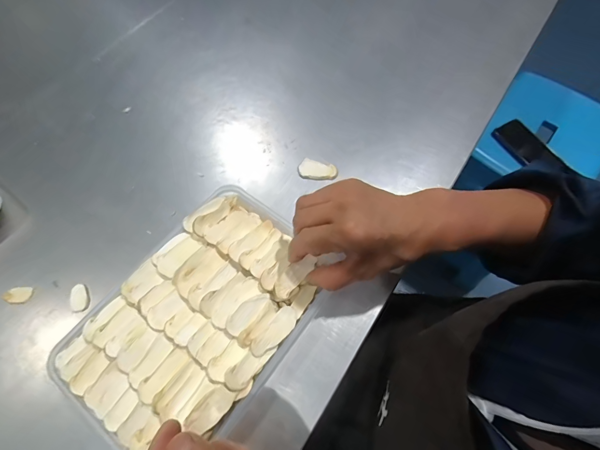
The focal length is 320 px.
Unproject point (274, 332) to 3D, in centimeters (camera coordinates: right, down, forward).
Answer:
(-2.2, 9.4, 28.2)

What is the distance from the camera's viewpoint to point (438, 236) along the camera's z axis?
0.257 meters

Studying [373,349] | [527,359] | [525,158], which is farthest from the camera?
[525,158]

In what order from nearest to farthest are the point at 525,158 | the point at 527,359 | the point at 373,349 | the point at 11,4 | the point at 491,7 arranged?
the point at 527,359 < the point at 373,349 < the point at 11,4 < the point at 525,158 < the point at 491,7

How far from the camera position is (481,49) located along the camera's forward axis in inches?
41.23

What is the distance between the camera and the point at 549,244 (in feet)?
0.919

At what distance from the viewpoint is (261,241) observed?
0.313 m

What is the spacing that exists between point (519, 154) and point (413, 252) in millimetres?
624

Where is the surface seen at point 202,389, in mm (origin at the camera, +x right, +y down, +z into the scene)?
(-79, 134, 261)

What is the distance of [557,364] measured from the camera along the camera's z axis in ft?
0.588

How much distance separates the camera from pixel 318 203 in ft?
0.875

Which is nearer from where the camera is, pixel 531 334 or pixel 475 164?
pixel 531 334

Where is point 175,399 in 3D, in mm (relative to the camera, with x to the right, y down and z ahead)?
(-99, 138, 256)

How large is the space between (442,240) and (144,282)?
265 mm

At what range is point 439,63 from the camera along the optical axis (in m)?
1.121

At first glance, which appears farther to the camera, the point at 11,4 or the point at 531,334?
the point at 11,4

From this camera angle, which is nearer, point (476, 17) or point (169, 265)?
point (169, 265)

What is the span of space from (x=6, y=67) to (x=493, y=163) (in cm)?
89.4

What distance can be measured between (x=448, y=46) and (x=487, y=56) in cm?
15.6

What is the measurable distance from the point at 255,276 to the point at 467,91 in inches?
51.11

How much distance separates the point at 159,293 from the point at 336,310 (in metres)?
0.166

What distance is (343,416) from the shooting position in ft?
1.082

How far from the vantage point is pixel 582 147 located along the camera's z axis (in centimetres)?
128.2
